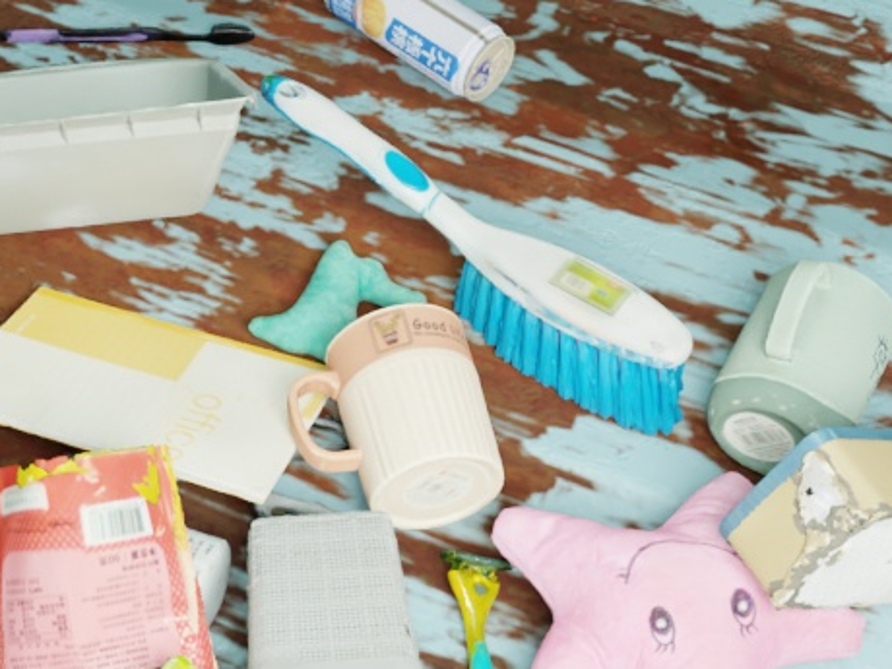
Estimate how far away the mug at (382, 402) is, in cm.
102.4
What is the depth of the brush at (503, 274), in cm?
108.1
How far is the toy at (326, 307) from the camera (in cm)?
111.1
